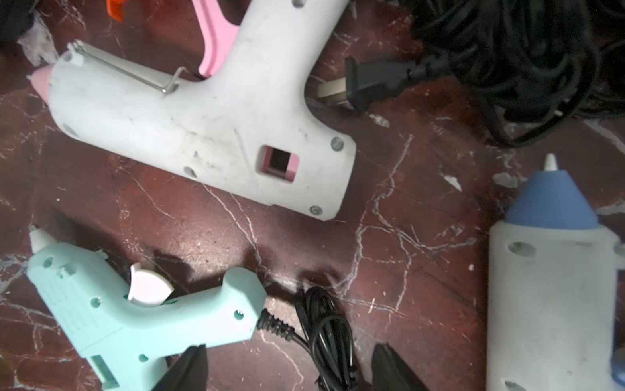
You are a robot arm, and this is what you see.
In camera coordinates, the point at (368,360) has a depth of 17cm.
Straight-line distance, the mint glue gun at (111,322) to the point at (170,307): 3cm.
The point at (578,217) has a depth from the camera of 12cm.
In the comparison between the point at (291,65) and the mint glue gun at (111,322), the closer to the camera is the point at (291,65).
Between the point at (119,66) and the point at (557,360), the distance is 22cm.
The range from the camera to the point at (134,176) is 15cm.
